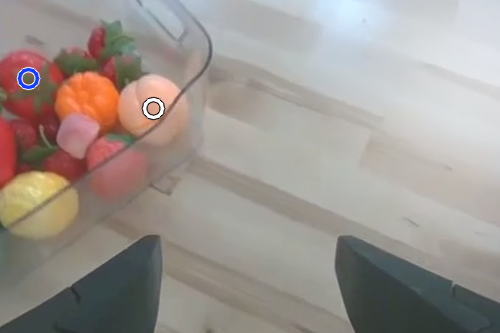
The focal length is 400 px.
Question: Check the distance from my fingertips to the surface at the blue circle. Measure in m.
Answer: 0.270m

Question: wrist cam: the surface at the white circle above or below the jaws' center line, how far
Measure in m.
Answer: 0.007m up

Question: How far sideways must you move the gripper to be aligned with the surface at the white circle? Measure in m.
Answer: 0.063m to the left

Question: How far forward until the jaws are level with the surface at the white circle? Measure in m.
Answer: 0.200m

